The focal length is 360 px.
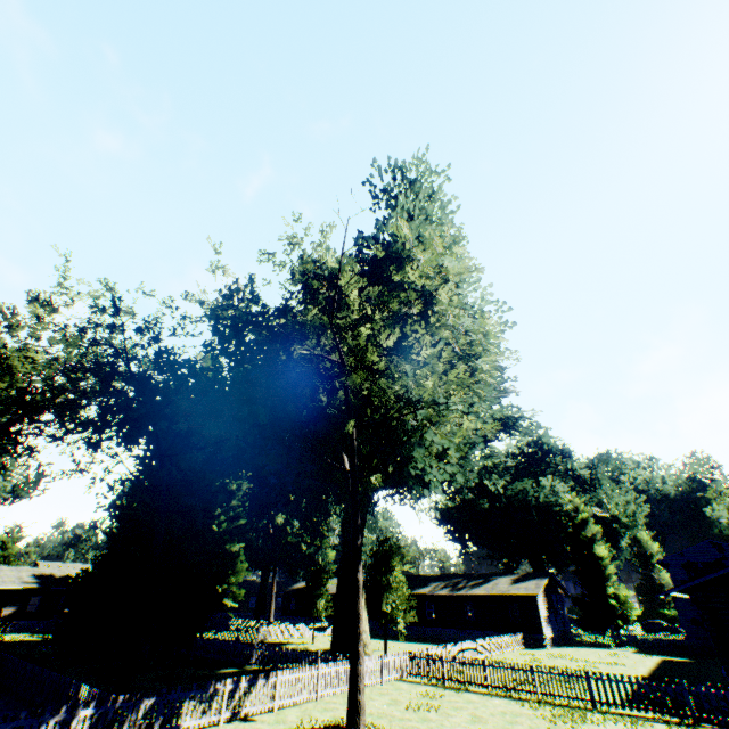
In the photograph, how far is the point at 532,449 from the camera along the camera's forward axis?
64.2m

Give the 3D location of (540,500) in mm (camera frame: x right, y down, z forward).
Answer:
(24789, 19174, 51344)

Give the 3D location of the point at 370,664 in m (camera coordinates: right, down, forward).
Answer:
(0.34, 16.30, 19.80)

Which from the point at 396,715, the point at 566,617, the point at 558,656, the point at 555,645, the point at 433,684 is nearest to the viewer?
the point at 396,715

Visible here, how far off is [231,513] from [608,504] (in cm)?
5575

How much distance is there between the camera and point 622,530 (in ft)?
178

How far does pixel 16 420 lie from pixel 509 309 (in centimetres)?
4424

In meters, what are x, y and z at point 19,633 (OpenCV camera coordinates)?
(-38.55, 30.14, 40.78)

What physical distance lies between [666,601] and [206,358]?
87.9 meters

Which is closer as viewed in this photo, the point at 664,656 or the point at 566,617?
the point at 664,656

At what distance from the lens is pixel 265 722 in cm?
1369

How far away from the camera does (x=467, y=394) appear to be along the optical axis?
32875 mm

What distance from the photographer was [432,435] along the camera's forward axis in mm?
21812

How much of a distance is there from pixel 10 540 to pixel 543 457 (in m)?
87.5

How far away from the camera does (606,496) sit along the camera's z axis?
189 ft

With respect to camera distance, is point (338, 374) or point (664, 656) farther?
point (664, 656)

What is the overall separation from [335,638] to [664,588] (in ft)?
239

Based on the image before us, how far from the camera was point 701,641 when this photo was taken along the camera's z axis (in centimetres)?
3288

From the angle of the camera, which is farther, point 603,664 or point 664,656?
point 664,656

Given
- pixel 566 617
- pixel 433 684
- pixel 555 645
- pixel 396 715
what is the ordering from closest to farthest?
pixel 396 715 → pixel 433 684 → pixel 555 645 → pixel 566 617

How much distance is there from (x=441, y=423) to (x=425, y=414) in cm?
294

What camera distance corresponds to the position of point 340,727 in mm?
13117

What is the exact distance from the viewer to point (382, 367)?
17.9 meters
